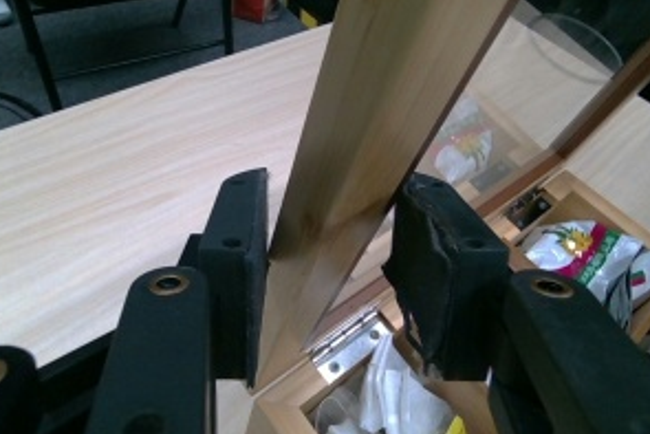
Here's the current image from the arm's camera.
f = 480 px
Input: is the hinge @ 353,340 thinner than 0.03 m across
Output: Yes.
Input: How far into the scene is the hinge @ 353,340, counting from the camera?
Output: 20.2 cm.
